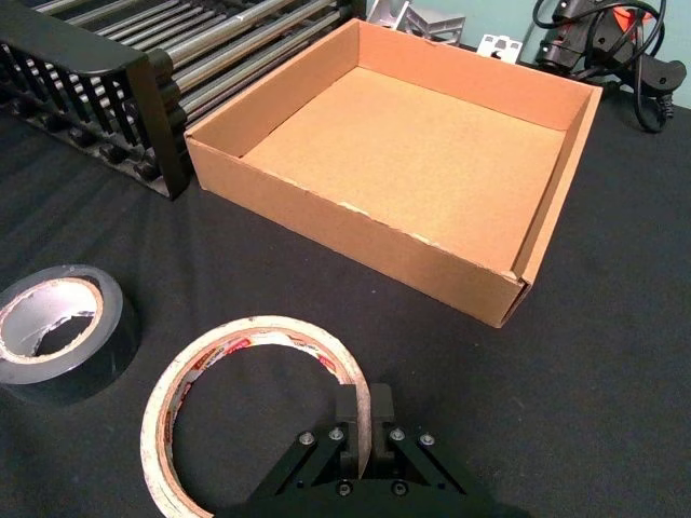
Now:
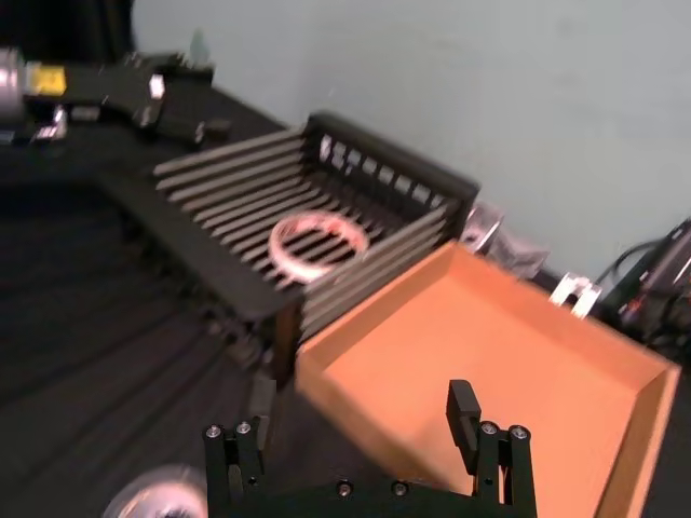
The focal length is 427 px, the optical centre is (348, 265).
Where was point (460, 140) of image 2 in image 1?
out of view
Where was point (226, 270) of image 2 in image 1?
[58, 41]
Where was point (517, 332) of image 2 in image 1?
[440, 103]
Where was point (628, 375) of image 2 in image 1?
[556, 115]
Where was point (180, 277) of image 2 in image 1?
[42, 108]
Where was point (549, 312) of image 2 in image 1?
[468, 70]
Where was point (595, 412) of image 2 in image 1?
[525, 156]
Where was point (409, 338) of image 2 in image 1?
[322, 126]
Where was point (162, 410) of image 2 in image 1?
[49, 237]
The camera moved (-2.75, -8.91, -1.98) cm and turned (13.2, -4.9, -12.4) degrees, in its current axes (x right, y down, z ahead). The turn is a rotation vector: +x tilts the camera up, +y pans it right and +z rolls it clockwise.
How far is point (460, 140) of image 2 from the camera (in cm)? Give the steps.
Match in image 1: out of view, so can't triangulate
Estimated depth ≈ 48.9 cm
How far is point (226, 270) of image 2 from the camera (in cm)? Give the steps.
Match in image 1: (58, 41)
Lens distortion: small
Corrected for the turn = (58, 41) rotated by (-13.2, 4.9, 12.4) degrees = (169, 117)
Parallax in y = 117 − 270 = -153 px
Pixels from centre = 117 − 265 = -148 px
Depth = (focal length × move down − pixels from centre × move ahead) / parallax = (427 × (-8.91) − (-148) × (-1.98)) / (-153) = (-3804.57 − 293.04) / (-153) = -4097.61 / (-153) = 26.8 cm
